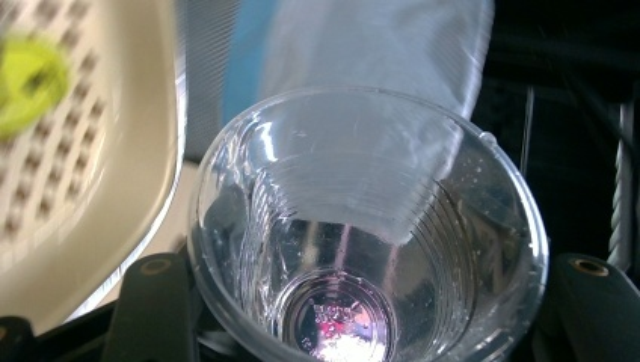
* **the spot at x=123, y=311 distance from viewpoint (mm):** 57
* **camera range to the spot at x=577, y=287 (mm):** 62
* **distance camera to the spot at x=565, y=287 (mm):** 63
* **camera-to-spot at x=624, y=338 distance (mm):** 51
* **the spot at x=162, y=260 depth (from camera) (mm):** 72
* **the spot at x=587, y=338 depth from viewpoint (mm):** 52
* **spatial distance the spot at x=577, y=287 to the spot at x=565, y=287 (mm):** 2
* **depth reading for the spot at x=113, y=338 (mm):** 51
